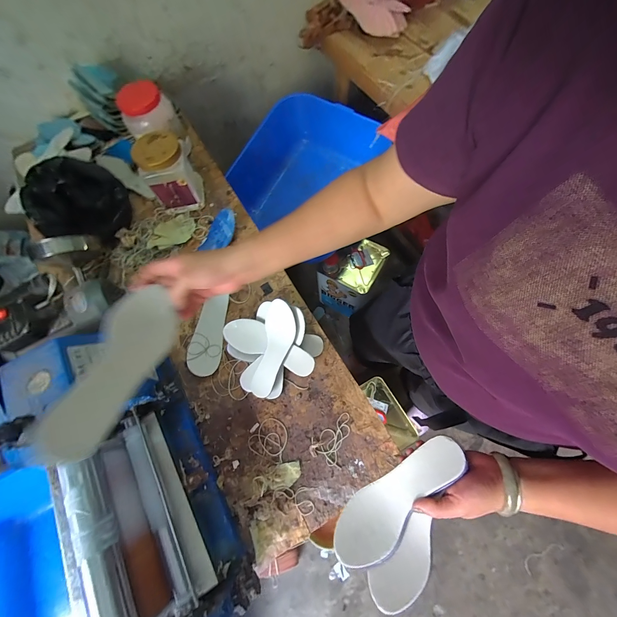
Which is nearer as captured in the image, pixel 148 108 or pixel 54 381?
pixel 54 381

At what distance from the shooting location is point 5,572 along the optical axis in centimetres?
72.2

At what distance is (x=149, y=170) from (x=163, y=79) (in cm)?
65.1

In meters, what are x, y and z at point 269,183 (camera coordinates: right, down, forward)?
(-0.167, -0.541, 1.172)

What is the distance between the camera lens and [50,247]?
63.8 centimetres

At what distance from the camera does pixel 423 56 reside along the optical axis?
0.990 m

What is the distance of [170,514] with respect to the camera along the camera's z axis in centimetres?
46.2

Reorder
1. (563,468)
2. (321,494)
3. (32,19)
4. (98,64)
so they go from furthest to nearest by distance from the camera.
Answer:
(98,64), (32,19), (321,494), (563,468)

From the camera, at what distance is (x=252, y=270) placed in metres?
0.376

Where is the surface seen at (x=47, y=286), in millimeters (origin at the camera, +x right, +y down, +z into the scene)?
(-511, -42, 532)

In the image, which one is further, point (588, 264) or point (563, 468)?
point (563, 468)

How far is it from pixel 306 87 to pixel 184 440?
1529 millimetres

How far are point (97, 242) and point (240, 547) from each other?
2.518 ft

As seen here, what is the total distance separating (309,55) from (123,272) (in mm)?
1177

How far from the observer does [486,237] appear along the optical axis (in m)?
0.204

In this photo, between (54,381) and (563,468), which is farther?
(54,381)

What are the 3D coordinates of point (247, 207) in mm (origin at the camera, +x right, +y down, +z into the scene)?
(-261, -430, 1159)

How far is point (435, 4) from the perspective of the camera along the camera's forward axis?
1.142 metres

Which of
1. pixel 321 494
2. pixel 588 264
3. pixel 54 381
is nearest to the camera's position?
pixel 588 264

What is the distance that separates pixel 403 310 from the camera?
50.4 centimetres

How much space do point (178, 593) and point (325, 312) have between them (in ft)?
3.607

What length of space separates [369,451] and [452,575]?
3.145 ft

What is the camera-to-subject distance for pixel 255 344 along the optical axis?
623 millimetres
